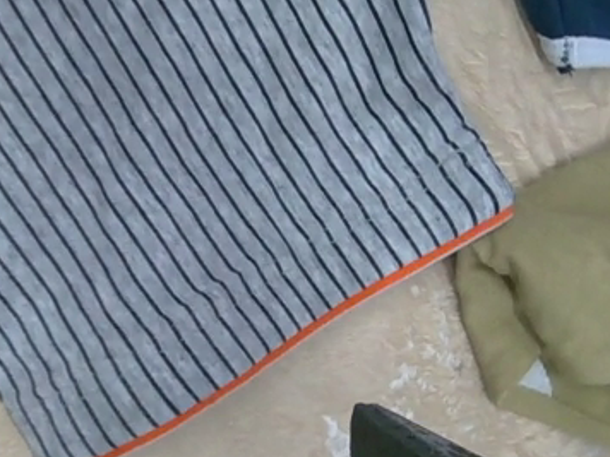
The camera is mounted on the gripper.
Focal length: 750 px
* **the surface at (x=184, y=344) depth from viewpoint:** 22.6 centimetres
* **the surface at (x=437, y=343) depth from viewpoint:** 24.7 centimetres
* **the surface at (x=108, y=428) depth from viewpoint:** 22.5 centimetres
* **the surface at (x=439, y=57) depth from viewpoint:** 23.0 centimetres
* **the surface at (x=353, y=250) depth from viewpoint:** 23.4 centimetres
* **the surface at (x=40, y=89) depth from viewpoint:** 20.6 centimetres
